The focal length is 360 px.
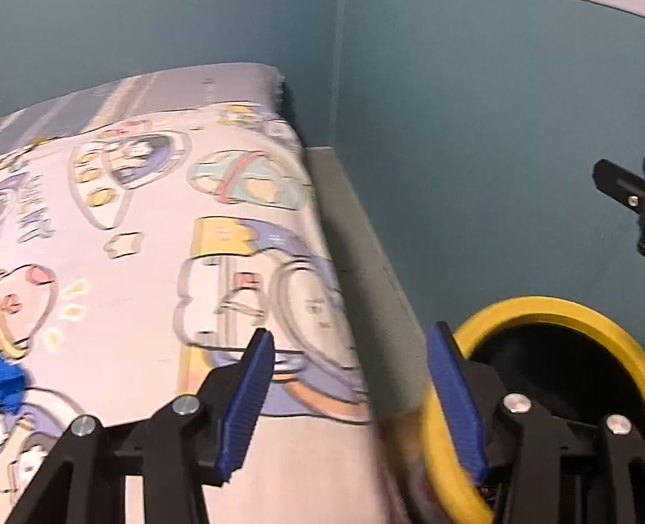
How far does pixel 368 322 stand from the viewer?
3.232 feet

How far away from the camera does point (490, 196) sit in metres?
0.582

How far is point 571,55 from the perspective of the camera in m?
0.328

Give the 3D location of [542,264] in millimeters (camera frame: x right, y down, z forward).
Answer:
(326, 8, 468)

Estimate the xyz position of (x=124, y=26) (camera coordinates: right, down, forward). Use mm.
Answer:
(-895, -1001, 1159)

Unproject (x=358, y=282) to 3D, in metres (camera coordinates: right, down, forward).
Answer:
(0.108, 0.061, 1.099)

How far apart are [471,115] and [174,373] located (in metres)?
0.625

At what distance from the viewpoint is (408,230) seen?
3.205 feet

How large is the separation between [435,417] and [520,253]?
384 mm

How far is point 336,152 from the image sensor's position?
5.584 feet

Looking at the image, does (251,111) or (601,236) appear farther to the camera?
(251,111)

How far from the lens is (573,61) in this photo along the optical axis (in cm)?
32.6

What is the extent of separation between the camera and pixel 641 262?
28.9 centimetres

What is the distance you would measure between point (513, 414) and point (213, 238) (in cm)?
38.5

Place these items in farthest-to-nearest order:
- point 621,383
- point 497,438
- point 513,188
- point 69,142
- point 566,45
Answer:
1. point 69,142
2. point 513,188
3. point 566,45
4. point 621,383
5. point 497,438

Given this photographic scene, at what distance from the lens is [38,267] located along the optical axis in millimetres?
393

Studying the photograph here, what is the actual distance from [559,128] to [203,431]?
0.515m

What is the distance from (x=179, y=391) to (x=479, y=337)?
0.263 metres

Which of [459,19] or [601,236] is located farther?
[459,19]

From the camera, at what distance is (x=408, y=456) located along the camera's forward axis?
1.378 ft

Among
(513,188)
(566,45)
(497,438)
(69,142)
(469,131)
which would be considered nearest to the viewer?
(497,438)

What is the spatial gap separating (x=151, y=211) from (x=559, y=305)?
20.21 inches

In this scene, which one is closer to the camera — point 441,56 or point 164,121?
point 441,56
